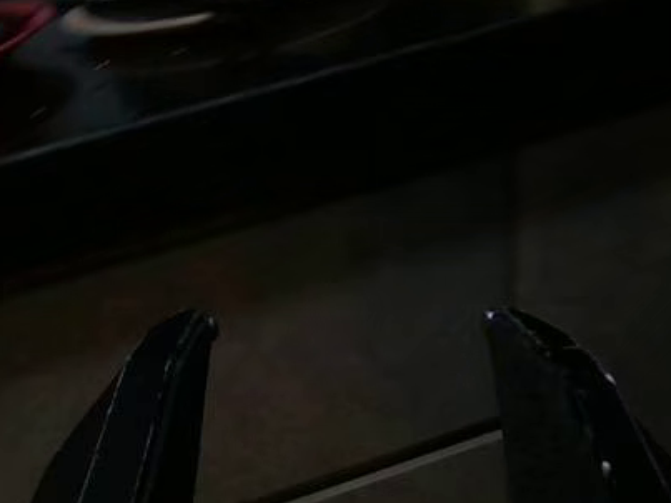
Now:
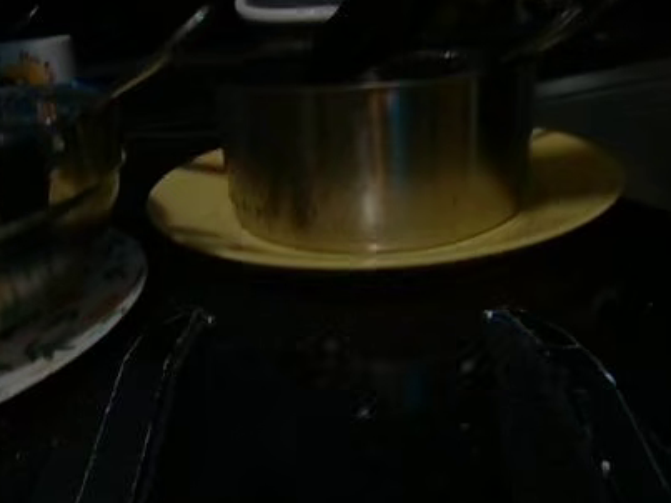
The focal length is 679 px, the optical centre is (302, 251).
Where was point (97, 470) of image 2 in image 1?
on the gripper
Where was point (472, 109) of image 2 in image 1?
out of view
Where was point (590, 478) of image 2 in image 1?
on the gripper
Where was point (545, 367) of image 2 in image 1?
on the gripper
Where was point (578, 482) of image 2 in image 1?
on the gripper
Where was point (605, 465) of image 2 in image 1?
on the gripper
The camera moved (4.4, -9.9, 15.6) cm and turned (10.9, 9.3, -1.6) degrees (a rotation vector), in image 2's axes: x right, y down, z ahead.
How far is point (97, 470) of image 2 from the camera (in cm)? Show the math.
Same point in image 1: it moves with the camera, so can't triangulate
Estimated depth ≈ 6.5 cm
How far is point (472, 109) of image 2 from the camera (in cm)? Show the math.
Same point in image 1: out of view, so can't triangulate
Estimated depth ≈ 25.2 cm
